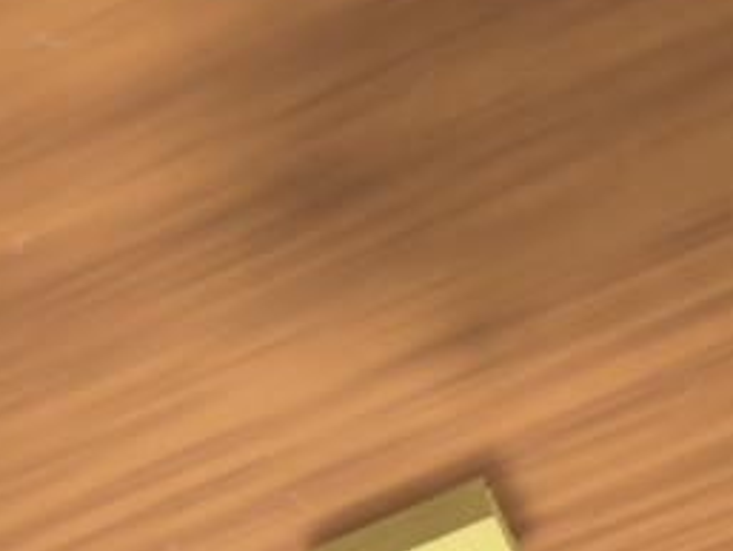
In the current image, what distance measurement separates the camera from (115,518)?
16.6 centimetres

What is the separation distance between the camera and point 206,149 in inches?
5.63

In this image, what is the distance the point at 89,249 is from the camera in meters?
0.149

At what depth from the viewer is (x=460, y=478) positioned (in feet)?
0.537

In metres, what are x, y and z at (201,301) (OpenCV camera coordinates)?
(-0.034, 0.006, 0.152)

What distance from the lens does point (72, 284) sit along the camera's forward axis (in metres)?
0.151

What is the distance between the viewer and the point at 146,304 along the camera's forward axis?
0.152 metres

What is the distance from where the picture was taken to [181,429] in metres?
0.160

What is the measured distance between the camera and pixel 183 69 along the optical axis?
13.9 centimetres

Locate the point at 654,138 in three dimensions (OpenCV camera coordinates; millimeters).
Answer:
(56, -26, 143)

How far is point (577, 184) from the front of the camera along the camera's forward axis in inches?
5.71
